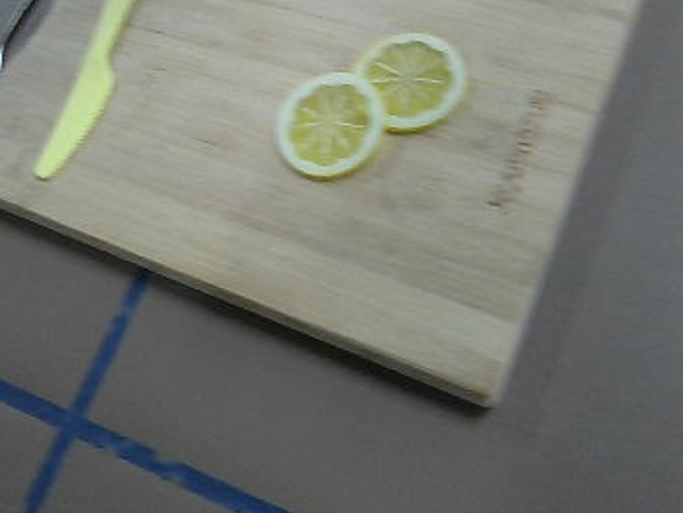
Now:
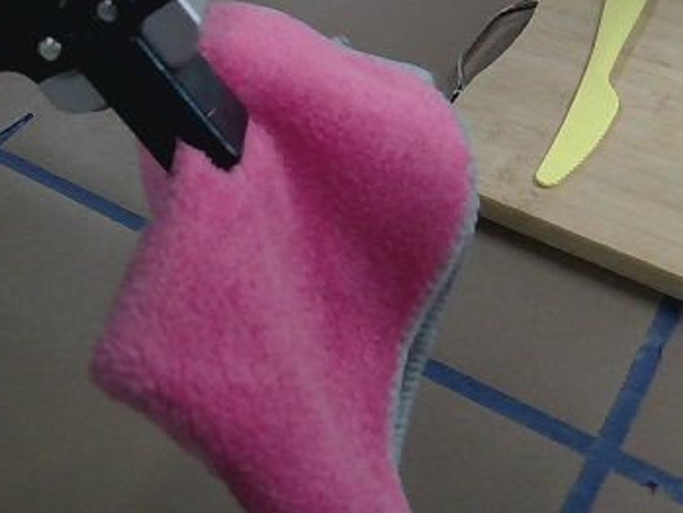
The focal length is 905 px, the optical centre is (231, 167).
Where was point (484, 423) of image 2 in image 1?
out of view
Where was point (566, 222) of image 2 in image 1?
[56, 213]
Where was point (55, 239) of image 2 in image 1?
out of view
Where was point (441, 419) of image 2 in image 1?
out of view
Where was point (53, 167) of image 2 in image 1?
out of view
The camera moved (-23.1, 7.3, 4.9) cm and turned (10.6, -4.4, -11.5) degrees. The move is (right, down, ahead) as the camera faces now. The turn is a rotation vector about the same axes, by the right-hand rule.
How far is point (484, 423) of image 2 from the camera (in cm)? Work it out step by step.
Match in image 1: out of view, so can't triangulate
Estimated depth ~ 39.1 cm
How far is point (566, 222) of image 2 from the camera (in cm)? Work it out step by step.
Match in image 1: (56, 213)
Lens distortion: small
Without the rotation = (56, 213) rotated by (-10.6, 4.4, 11.5) degrees = (101, 352)
Parallax in x = 101 - 566 = -465 px
Pixels from centre = 101 - 231 = -130 px
Depth = (focal length * move right - pixels from centre * move ahead) / parallax = (905 * (-23.1) - (-130) * 4.9) / (-465) = (-20905.5 - (-637)) / (-465) = -20268.5 / (-465) = 43.6 cm
